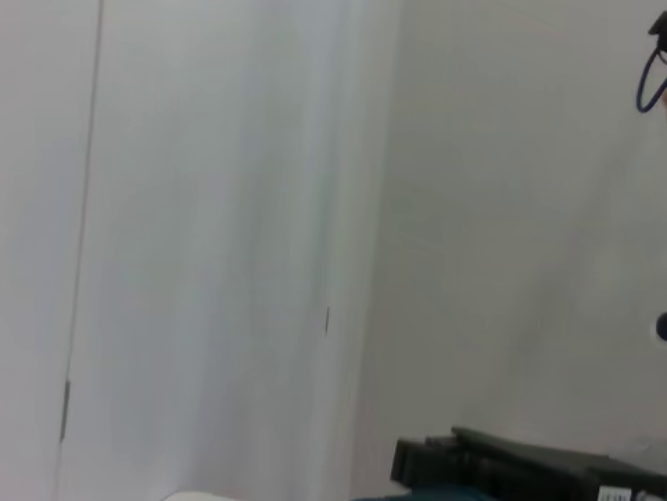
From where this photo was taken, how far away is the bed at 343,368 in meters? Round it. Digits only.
bed not found
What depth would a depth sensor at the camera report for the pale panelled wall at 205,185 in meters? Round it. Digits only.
0.8
